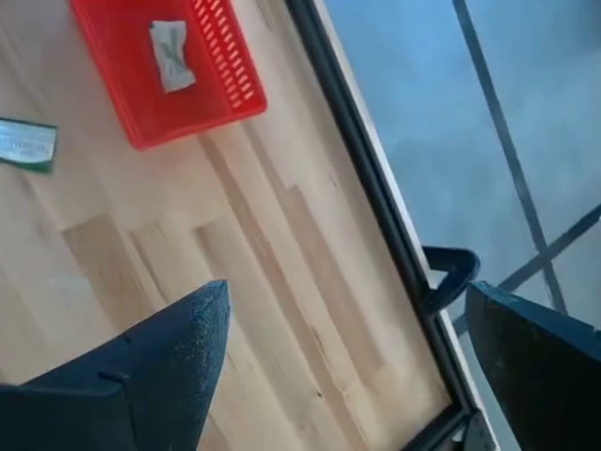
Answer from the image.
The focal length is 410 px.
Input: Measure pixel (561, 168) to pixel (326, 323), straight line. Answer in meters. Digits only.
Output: 1.967
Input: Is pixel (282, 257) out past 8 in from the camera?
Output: Yes
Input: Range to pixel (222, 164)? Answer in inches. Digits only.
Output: 14.9
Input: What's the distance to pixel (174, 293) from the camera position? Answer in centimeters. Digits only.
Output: 35.8
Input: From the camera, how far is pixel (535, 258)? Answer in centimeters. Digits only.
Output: 181.3
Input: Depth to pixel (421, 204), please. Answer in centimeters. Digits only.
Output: 152.5
